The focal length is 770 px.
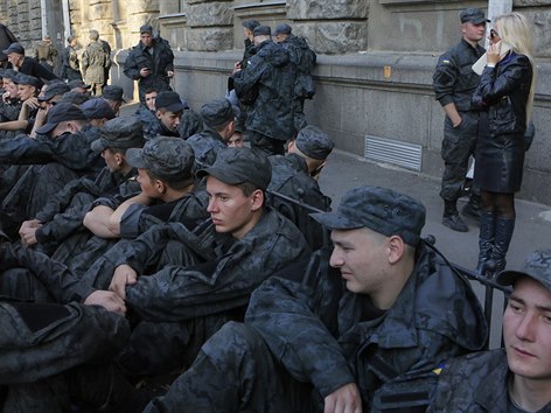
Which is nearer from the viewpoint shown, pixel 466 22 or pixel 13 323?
pixel 13 323

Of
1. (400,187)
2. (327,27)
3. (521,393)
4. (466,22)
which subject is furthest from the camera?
(327,27)

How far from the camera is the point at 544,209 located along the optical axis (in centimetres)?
733

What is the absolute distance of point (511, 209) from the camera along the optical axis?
217 inches

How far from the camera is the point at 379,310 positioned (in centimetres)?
288

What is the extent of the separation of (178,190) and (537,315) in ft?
8.53

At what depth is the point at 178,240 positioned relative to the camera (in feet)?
12.8

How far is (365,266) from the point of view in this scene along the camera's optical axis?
283 centimetres

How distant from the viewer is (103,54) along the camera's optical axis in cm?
1850

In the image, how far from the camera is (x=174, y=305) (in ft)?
11.4

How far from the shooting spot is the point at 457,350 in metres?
2.67

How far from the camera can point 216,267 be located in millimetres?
3456

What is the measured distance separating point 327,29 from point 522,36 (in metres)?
5.32

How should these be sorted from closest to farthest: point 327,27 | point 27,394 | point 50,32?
1. point 27,394
2. point 327,27
3. point 50,32

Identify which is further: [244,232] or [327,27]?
[327,27]

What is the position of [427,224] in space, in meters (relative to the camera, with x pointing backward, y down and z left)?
(-7.12, 0.17, -1.40)

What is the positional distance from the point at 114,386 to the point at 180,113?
4359 mm

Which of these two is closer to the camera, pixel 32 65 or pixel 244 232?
pixel 244 232

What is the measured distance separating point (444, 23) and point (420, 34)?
0.45 meters

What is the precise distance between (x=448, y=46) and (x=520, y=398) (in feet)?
23.1

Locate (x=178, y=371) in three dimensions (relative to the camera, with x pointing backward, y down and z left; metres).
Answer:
(-3.81, 0.82, 0.48)

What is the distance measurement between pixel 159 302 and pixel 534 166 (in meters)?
5.08

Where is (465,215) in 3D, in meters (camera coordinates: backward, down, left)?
(-7.39, 0.08, -1.80)
